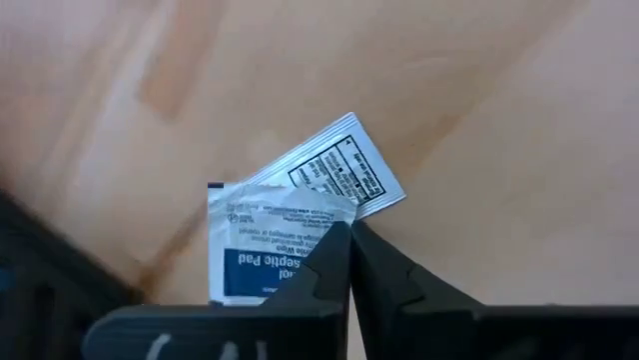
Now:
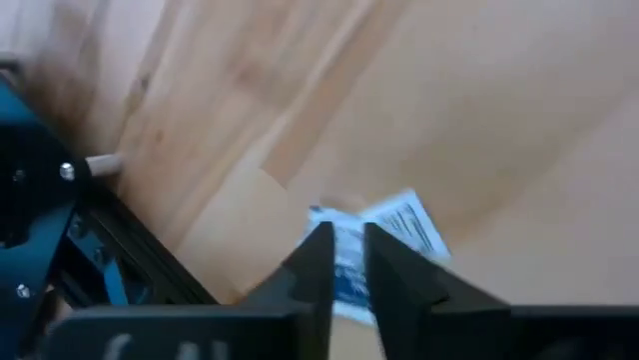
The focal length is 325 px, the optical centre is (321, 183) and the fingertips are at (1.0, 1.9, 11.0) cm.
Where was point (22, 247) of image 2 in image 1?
out of view
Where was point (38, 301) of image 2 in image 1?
out of view
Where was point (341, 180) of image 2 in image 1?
[244, 116]
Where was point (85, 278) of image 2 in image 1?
out of view
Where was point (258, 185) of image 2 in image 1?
[137, 122]
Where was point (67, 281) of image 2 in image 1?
out of view
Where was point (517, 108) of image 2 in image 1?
out of view
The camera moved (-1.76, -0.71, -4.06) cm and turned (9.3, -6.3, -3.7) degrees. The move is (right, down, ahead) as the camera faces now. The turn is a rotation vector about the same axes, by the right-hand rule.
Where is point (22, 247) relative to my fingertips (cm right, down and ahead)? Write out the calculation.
In image 1: out of view, so can't triangulate
Depth by eye ≈ 19.9 cm
Right of the camera ≈ -18.6 cm
Down from the camera ≈ 4.0 cm
Offset = (right, down, depth) − fingertips = (-18.6, 4.0, 19.9) − (1.0, 1.9, 11.0) = (-19.6, 2.1, 8.9) cm
Between the fingers? no
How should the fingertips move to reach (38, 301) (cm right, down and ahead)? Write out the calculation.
In image 1: out of view, so can't triangulate
Depth by eye ≈ 21.8 cm
Right of the camera ≈ -19.3 cm
Down from the camera ≈ 8.1 cm
Offset = (right, down, depth) − fingertips = (-19.3, 8.1, 21.8) − (1.0, 1.9, 11.0) = (-20.3, 6.2, 10.8) cm
Between the fingers? no
